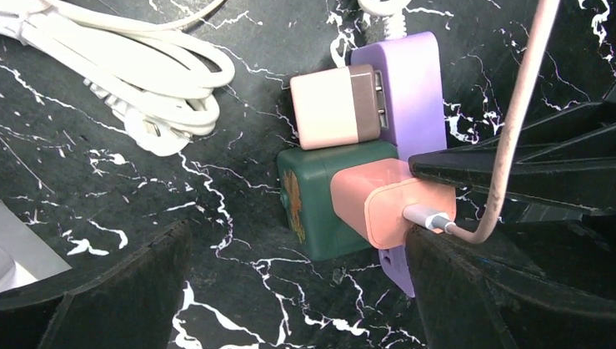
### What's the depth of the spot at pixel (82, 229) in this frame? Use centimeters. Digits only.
20.6

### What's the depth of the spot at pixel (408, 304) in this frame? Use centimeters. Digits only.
28.6

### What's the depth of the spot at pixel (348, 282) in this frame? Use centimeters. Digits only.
26.6

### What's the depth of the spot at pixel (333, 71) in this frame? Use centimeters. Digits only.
18.9

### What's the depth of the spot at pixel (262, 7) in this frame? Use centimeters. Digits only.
21.2

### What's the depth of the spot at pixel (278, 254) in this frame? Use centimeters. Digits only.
24.5

